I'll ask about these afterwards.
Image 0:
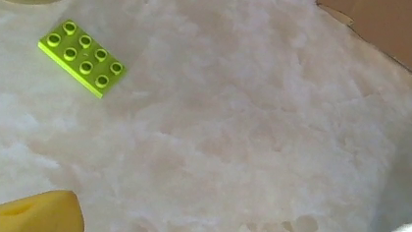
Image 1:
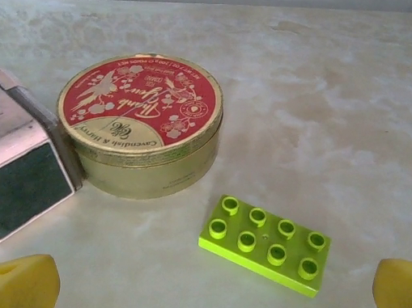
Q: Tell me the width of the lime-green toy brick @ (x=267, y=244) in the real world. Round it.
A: About 3cm
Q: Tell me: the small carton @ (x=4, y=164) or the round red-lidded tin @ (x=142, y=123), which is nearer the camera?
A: The small carton
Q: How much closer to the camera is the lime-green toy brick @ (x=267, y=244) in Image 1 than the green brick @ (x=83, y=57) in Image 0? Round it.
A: 14cm
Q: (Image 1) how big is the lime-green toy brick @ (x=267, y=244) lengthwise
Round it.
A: About 6cm
